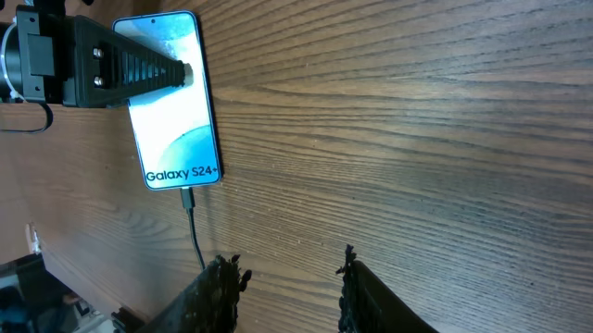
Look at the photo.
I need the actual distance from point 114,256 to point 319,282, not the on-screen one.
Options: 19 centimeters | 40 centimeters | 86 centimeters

40 centimeters

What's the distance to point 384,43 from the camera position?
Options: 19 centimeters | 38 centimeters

19 centimeters

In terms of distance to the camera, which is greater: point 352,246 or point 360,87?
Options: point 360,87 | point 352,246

point 352,246

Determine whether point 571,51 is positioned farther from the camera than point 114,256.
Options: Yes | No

No

